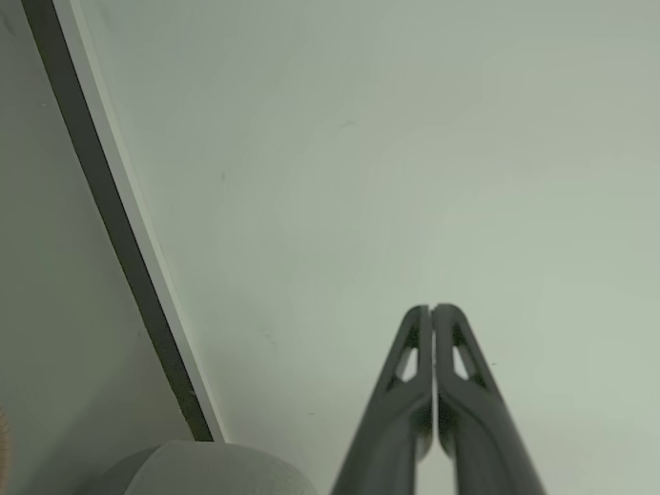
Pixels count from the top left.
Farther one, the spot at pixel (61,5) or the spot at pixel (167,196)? spot at pixel (167,196)
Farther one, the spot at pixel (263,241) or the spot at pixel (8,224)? spot at pixel (263,241)
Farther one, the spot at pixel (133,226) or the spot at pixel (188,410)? spot at pixel (188,410)
